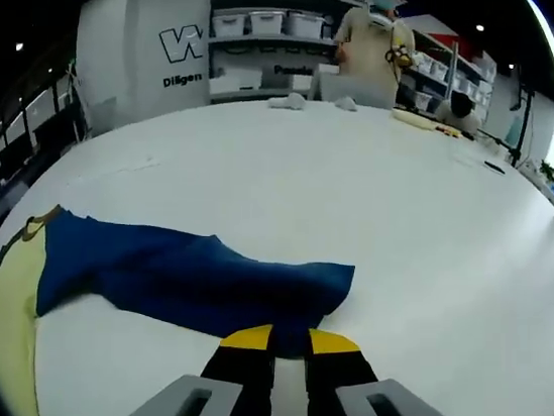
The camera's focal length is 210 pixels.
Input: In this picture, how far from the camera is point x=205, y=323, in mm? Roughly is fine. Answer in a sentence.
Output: The range from the camera to point x=205, y=323 is 114 mm.
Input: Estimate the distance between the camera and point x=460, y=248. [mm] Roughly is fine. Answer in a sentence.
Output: The camera sees point x=460, y=248 at a depth of 168 mm.
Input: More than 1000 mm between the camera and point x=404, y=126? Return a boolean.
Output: False
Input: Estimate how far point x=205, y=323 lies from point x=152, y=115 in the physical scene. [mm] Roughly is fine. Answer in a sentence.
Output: A string stretched from point x=152, y=115 to point x=205, y=323 would measure 2687 mm.
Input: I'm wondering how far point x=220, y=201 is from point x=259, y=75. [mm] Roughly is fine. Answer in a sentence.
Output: The distance separating point x=259, y=75 and point x=220, y=201 is roughly 2165 mm.
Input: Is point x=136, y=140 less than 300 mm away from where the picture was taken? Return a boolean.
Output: False
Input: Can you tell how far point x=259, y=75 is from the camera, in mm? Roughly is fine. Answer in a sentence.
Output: From the viewpoint of this photo, point x=259, y=75 is 1898 mm away.
